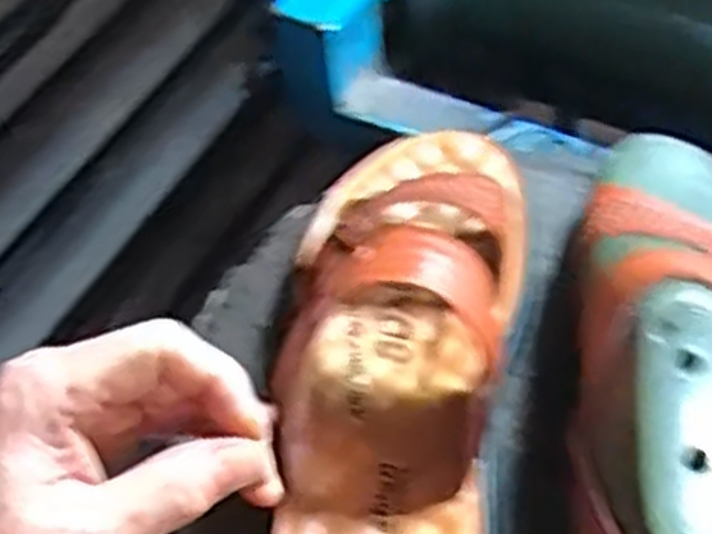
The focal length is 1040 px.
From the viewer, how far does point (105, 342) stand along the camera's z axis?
33.1 cm

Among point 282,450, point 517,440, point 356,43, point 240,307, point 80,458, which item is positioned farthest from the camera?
point 356,43

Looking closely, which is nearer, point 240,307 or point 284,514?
point 284,514

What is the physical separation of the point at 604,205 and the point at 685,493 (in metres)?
0.206

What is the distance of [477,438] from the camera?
0.423 metres

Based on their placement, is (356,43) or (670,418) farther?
(356,43)

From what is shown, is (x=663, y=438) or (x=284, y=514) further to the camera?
(x=284, y=514)

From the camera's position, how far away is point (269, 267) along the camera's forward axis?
0.537 m

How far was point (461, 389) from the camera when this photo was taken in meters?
0.449

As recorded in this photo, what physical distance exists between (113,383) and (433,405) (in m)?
0.165

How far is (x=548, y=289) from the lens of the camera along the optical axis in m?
0.520

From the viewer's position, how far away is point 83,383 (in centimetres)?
32.5

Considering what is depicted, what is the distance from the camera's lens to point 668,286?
364mm

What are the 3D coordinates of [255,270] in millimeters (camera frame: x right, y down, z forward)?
(-51, 2, 540)

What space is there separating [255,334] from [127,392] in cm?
18.1

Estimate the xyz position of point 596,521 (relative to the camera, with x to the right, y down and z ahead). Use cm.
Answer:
(8.4, 8.9, 35.5)

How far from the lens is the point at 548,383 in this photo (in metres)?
0.500

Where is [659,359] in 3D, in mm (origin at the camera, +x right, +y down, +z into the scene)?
(104, 31, 348)

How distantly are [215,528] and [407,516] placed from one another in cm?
8.7

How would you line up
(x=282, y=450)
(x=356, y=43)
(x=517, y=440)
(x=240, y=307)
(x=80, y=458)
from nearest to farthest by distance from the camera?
(x=80, y=458) < (x=282, y=450) < (x=517, y=440) < (x=240, y=307) < (x=356, y=43)

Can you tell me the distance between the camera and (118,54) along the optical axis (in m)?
1.411

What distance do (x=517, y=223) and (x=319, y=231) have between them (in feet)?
0.314

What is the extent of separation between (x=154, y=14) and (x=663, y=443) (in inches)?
48.59
